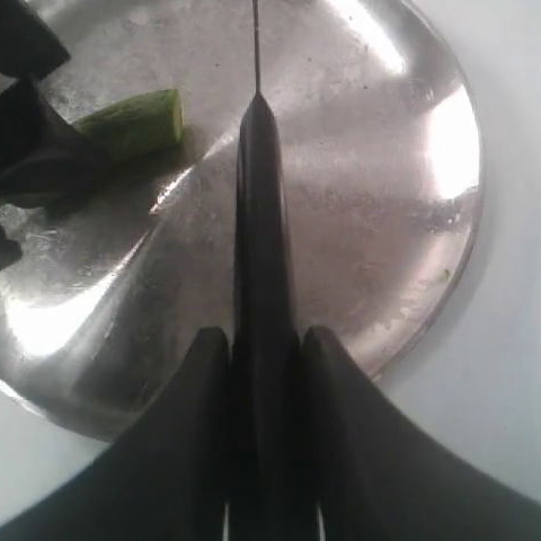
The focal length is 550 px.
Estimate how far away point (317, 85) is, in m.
0.288
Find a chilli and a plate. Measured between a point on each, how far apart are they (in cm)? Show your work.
Chilli: pixel (134, 122), depth ≈ 26.1 cm
Plate: pixel (392, 170), depth ≈ 26.5 cm
Offset in the image plane ≈ 12.4 cm
Depth offset = 26.5 - 26.1 = 0.4 cm
Distance = √(offset in the image plane² + depth offset²) = √(12.4² + 0.4²) = 12.4 cm
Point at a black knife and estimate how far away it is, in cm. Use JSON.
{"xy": [260, 225], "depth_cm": 13.4}
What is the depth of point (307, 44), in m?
0.298
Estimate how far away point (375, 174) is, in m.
0.265
